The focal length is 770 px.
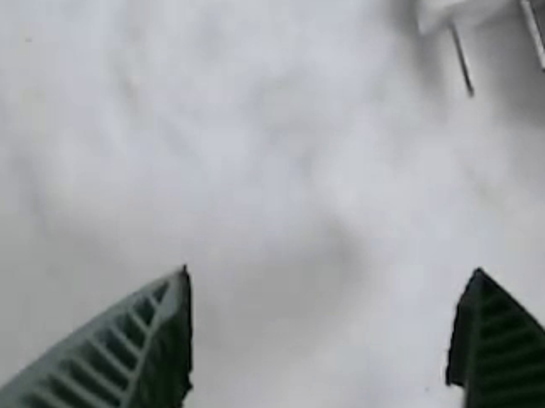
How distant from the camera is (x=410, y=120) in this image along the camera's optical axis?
0.445ft

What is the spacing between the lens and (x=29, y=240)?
5.65 inches

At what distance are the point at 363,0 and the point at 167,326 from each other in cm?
6.7

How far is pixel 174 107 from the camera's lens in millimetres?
139

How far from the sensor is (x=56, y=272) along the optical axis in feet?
0.470

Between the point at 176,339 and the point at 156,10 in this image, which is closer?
the point at 176,339

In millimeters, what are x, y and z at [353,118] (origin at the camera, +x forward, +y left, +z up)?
(136, -14, 15)

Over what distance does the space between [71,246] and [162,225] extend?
0.018m

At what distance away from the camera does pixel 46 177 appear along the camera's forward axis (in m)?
0.142

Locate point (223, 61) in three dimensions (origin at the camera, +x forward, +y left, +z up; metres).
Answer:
(0.138, 0.009, 0.026)

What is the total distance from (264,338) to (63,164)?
4.9cm

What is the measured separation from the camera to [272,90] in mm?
137

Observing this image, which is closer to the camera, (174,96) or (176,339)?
(176,339)

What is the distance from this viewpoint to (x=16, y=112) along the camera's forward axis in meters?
0.142

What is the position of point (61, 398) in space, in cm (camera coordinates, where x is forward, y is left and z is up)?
(9.2, 2.5, -2.3)

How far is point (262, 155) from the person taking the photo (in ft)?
0.454

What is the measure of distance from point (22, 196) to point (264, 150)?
0.047 meters

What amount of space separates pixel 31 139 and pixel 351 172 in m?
0.060

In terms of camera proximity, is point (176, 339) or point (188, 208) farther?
point (188, 208)

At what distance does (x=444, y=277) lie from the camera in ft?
0.450
